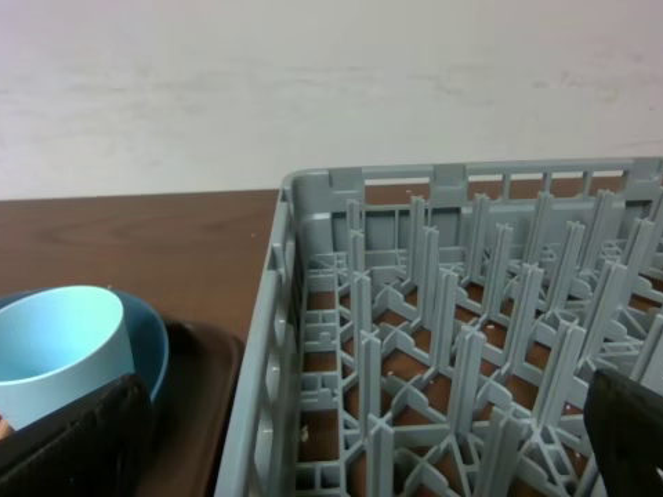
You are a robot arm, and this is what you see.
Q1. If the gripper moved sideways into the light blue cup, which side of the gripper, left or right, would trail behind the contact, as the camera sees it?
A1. right

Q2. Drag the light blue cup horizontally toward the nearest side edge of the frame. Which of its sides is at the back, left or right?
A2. right

